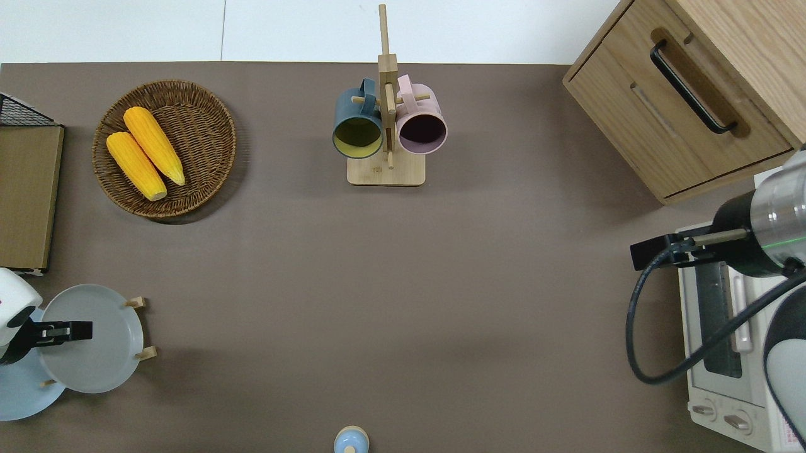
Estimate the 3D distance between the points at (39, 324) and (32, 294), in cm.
12.0
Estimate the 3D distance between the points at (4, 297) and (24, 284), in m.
0.024
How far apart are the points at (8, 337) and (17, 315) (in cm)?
3.2
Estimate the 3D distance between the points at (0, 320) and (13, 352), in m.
0.070
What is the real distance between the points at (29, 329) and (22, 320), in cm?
5.6
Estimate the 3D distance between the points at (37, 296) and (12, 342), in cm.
7.3
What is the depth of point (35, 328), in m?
0.590
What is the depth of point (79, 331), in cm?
63.3
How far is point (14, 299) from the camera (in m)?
0.522
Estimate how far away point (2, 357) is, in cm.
54.4
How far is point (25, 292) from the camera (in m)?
0.530
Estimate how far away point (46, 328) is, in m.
0.607
